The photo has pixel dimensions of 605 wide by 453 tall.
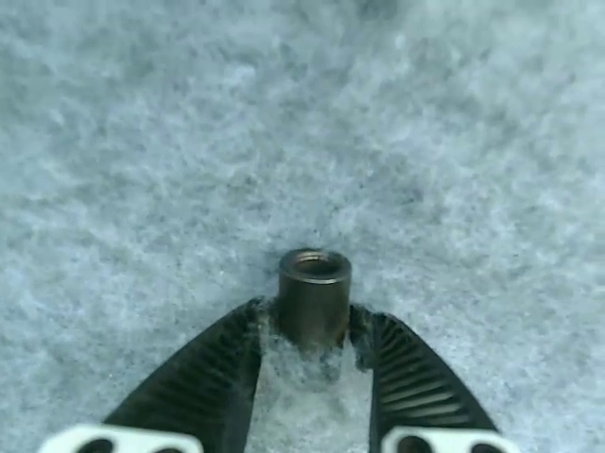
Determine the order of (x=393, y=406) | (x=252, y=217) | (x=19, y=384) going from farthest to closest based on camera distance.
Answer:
(x=19, y=384) → (x=252, y=217) → (x=393, y=406)

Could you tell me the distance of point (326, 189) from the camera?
10.0cm

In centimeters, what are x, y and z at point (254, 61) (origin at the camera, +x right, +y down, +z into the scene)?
(-1.2, -3.5, 9.0)

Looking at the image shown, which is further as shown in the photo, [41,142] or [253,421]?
[253,421]

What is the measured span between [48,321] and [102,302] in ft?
0.059

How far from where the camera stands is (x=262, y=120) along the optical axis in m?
0.095

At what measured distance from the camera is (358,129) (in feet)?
0.308

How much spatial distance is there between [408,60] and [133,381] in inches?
4.65

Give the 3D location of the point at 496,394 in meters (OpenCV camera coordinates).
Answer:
(0.054, 0.050, 0.127)

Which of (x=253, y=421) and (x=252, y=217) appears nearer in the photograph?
(x=252, y=217)

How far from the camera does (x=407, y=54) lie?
8.7 cm

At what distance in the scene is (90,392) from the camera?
0.132m

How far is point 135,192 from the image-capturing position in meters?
0.104

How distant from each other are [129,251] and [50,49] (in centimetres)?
4.9

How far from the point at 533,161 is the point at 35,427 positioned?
0.549ft

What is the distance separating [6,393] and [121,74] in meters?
0.110

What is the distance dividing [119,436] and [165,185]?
5.5cm

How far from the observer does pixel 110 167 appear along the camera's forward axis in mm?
101

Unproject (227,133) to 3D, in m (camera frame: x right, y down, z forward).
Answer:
(-0.020, -0.021, 0.097)

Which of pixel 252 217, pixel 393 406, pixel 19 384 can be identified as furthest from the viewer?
pixel 19 384

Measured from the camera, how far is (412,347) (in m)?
0.099

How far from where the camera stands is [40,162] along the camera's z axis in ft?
0.333
